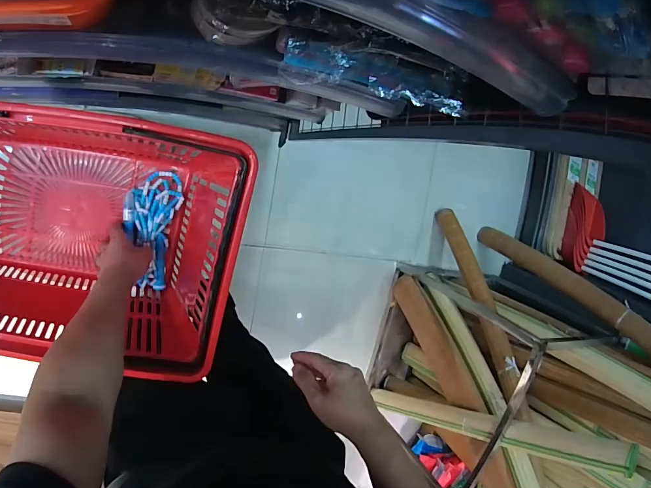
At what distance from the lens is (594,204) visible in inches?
58.82

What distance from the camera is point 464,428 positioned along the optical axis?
3.481 ft

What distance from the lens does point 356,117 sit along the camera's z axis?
748mm

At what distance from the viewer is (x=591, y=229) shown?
1.449 m

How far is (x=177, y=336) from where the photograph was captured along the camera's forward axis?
546mm

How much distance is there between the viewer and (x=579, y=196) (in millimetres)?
1453

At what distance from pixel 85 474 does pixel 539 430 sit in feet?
3.967

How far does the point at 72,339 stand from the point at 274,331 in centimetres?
107.3

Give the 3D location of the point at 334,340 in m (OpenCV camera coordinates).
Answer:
(0.039, 0.356, 1.476)

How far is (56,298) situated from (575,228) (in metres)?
1.766

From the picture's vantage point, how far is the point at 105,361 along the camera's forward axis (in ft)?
1.135

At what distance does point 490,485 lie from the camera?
96.2 cm

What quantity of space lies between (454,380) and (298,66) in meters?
1.053

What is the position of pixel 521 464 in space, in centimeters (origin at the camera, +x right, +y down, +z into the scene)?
(61.4, 59.8, 94.4)

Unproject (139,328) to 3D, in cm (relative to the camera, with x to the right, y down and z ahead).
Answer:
(-27.3, 12.4, 53.9)

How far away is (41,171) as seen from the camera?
0.552 m
